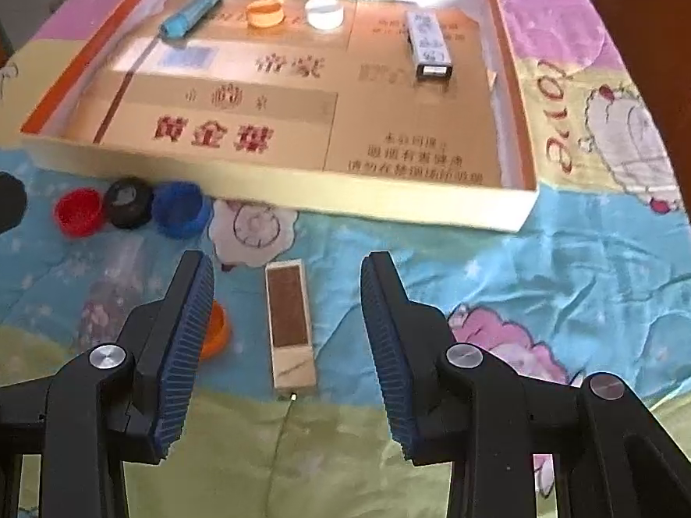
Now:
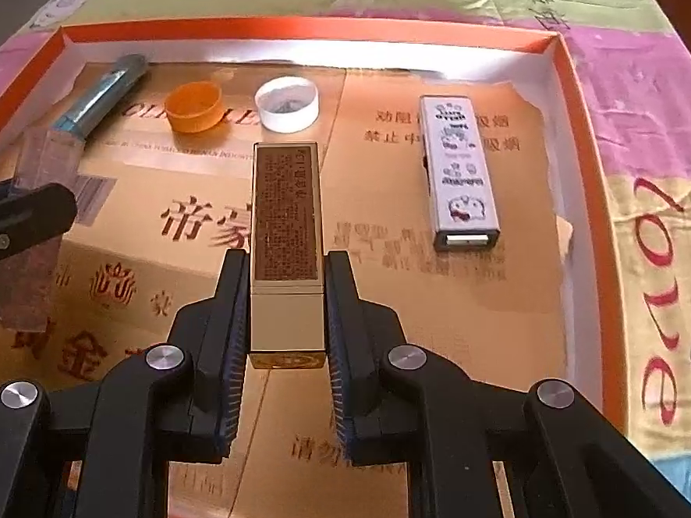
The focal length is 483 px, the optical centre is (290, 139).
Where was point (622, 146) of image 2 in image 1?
[531, 45]
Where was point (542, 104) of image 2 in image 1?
[479, 19]
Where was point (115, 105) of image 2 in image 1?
[205, 14]
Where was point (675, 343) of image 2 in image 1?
[566, 135]
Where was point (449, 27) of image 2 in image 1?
out of view
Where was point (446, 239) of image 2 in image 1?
[423, 70]
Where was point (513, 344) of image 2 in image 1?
[465, 121]
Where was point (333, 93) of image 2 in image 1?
[350, 11]
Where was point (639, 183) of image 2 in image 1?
[542, 62]
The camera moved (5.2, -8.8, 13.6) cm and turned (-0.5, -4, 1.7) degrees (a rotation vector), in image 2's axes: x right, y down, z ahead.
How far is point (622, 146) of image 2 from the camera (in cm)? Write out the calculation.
Match in image 1: (531, 45)
Lens distortion: too large to triangulate
Depth by eye ~ 19.8 cm
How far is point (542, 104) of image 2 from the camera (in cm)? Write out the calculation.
Match in image 1: (479, 19)
Lens distortion: too large to triangulate
Depth by eye ~ 21.4 cm
